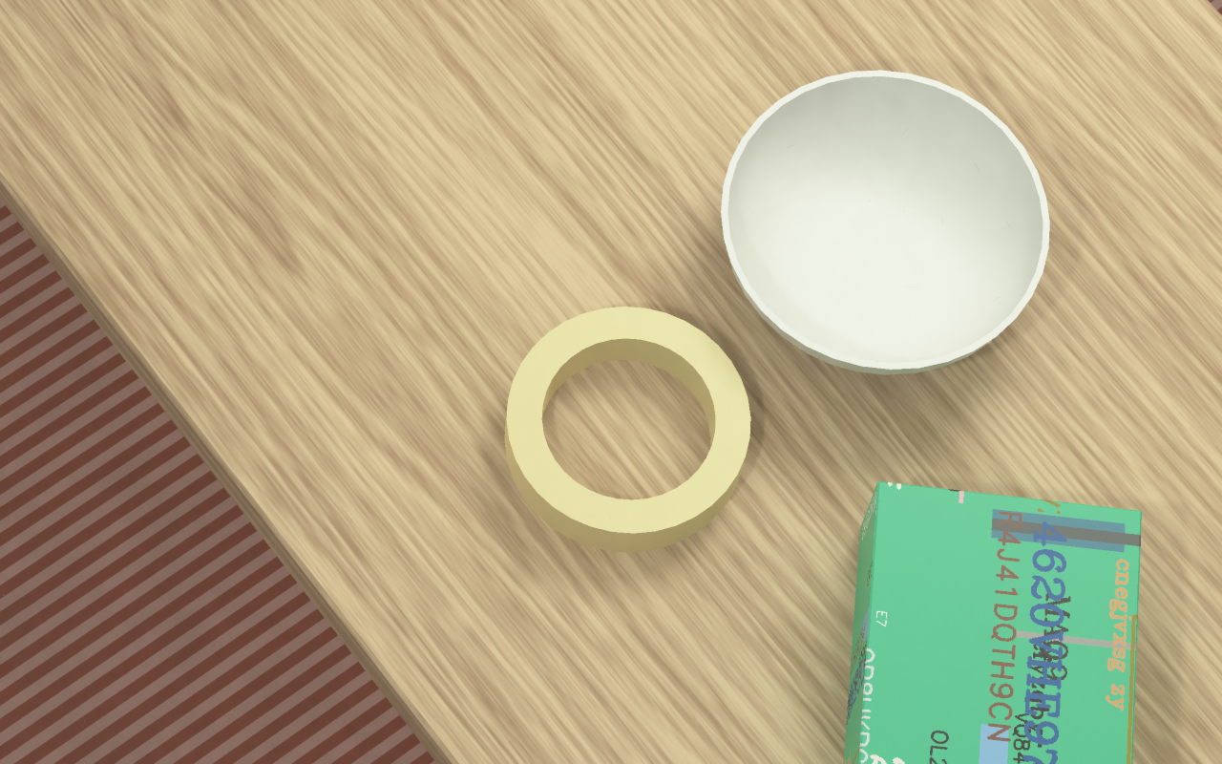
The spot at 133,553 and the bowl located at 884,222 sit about 0.72 m from each other.
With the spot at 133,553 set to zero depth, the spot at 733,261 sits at -0.62 m.
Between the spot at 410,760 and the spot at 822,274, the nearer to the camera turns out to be the spot at 822,274.
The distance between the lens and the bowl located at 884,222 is 1.58 m.
